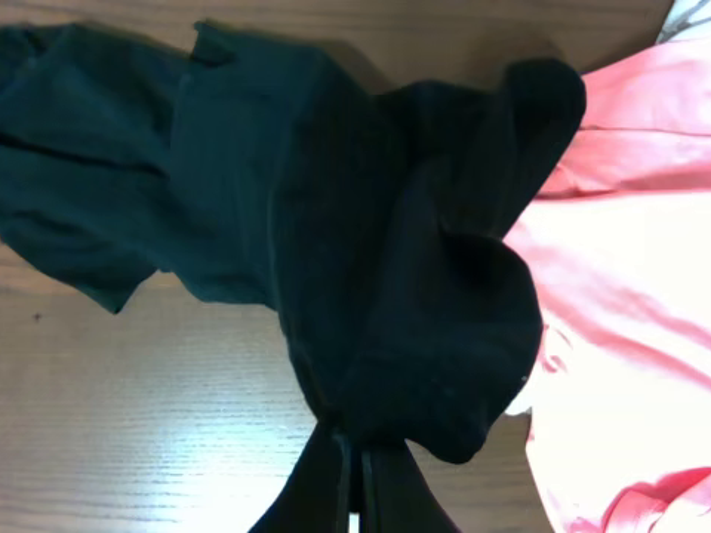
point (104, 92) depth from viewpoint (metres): 0.33
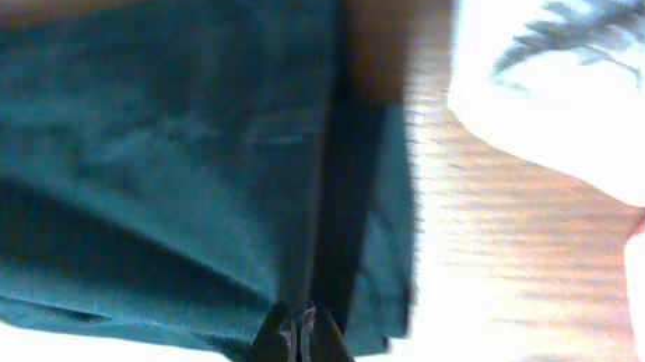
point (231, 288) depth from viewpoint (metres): 0.19
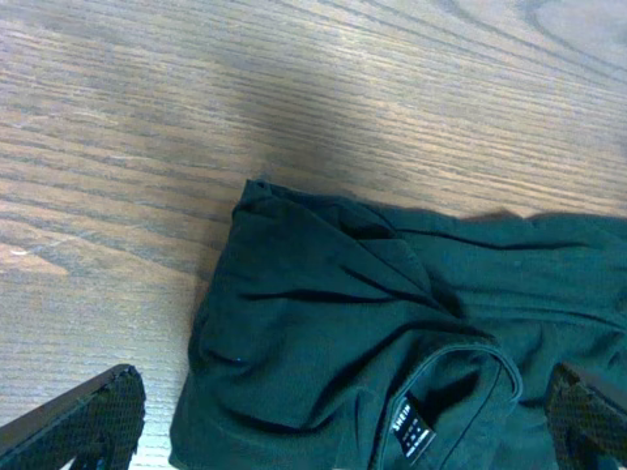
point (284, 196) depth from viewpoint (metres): 0.25
